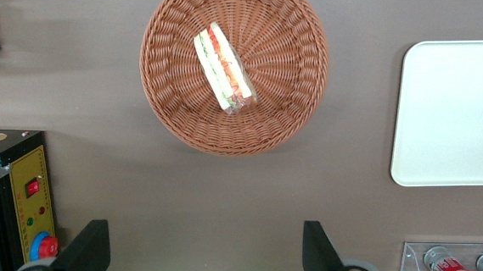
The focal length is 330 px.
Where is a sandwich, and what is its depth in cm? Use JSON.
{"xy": [223, 67], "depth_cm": 47.2}
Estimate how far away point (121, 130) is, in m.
0.599
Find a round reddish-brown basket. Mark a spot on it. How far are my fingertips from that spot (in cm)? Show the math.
Where the fingertips would meet: at (208, 225), depth ≈ 16.3 cm
Round reddish-brown basket: at (286, 14), depth ≈ 51.9 cm
Ahead = object depth - fingertip depth = 51.9 - 16.3 = 35.6 cm
Right of the fingertips ≈ 9.6 cm
Down from the fingertips ≈ -22.0 cm
Straight-line distance = √(ahead² + right² + down²) = √(35.6² + 9.6² + (-22.0)²) = 42.9 cm
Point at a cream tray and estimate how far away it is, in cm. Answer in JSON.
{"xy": [452, 111], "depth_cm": 58.1}
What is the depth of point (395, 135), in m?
0.593
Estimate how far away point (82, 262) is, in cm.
12.1
